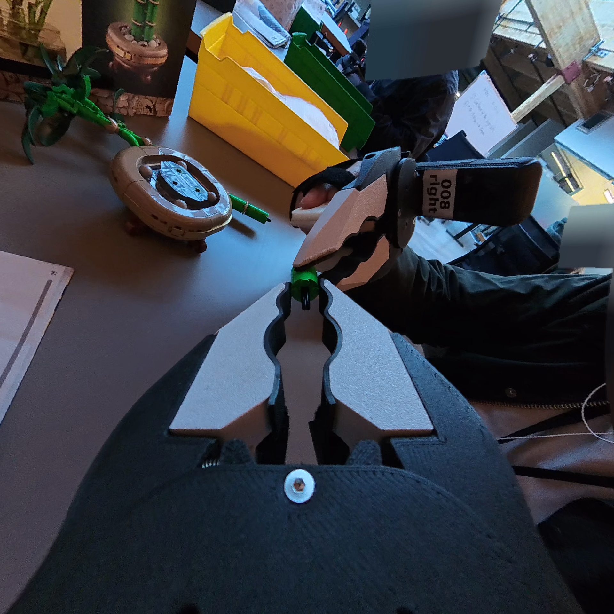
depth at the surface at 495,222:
19.5 centimetres
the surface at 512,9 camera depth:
484.2 centimetres
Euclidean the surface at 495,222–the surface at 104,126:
35.1 centimetres
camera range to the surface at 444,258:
379.6 centimetres
